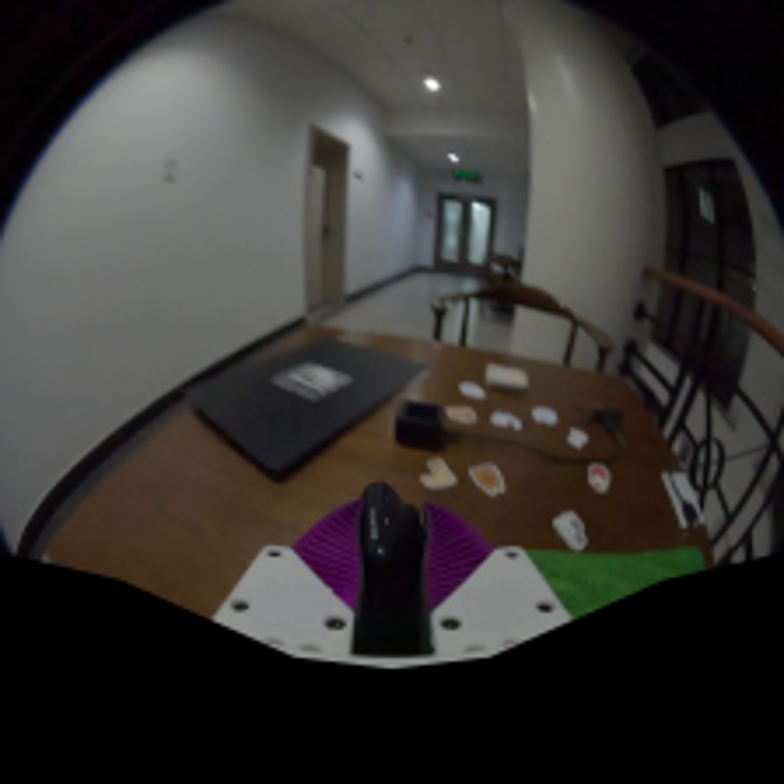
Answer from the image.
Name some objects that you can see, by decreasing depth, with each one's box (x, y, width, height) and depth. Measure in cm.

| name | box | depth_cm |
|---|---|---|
| wooden chair | [430, 280, 186, 91] | 111.5 |
| white paper sticker | [458, 382, 28, 17] | 44.5 |
| white paper sticker | [532, 406, 28, 21] | 39.6 |
| white paper sticker | [490, 410, 32, 20] | 38.4 |
| white paper sticker | [567, 427, 21, 21] | 35.2 |
| black laptop | [189, 340, 235, 140] | 34.6 |
| black box | [396, 402, 48, 50] | 31.5 |
| white paper sticker | [420, 458, 38, 32] | 29.2 |
| white paper sticker | [588, 462, 24, 32] | 28.0 |
| white paper sticker | [553, 511, 35, 39] | 22.2 |

